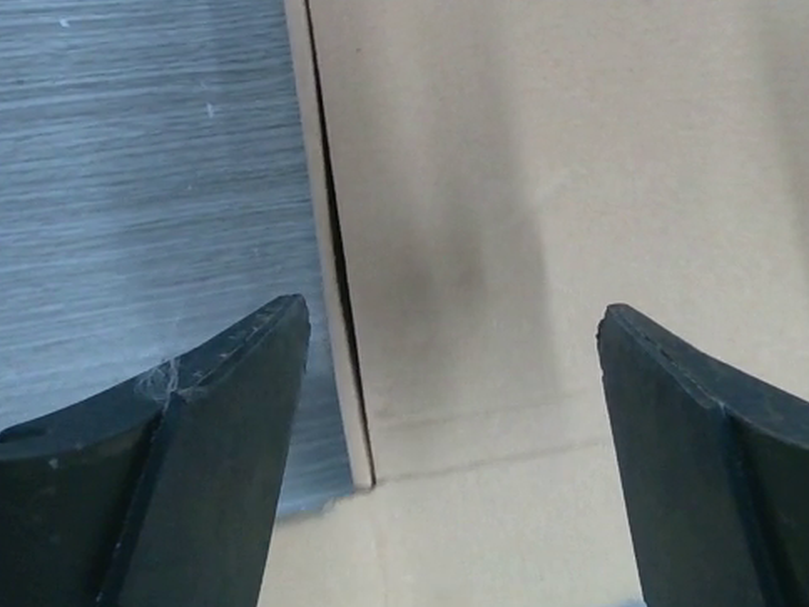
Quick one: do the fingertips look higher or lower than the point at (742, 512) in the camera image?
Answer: Higher
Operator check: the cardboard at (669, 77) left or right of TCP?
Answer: Right
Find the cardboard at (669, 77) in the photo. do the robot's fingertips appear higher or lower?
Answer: Lower
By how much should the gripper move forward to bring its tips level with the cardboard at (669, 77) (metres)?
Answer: 0.081 m
